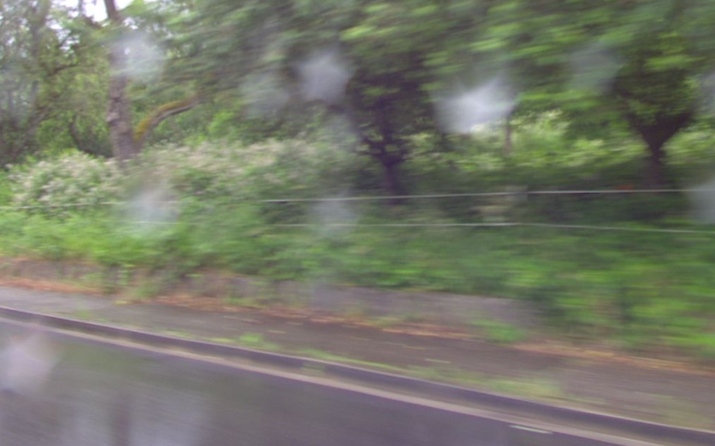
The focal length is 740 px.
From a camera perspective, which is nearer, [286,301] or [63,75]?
[286,301]

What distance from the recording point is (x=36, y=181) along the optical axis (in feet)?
57.2

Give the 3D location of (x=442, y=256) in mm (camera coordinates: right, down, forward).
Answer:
(924, 362, 8217)

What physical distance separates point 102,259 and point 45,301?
1172 millimetres

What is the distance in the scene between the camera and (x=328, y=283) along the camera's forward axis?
8866 millimetres

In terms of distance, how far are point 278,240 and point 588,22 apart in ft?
16.9

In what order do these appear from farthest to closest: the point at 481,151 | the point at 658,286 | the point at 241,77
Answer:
the point at 481,151 → the point at 241,77 → the point at 658,286

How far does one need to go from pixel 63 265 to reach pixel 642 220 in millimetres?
9266

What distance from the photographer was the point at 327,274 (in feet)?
28.9

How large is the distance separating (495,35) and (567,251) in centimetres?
233

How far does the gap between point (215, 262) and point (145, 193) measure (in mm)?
4143

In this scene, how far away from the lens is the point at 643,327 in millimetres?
6718

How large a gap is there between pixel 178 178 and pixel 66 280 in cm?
274

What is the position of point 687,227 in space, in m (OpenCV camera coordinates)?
(3.56, 0.04, 8.21)

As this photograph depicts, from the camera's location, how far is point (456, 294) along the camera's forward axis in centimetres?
780

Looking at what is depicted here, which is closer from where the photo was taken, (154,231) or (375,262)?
(375,262)

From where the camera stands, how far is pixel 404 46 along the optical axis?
8.75m

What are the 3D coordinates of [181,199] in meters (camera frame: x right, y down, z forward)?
(-3.27, -0.43, 13.69)

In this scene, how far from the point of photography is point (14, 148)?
22319 mm

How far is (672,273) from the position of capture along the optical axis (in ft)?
22.9

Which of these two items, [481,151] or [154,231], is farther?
[481,151]

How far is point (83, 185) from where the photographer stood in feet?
54.6

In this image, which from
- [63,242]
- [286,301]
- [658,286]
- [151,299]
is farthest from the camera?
[63,242]
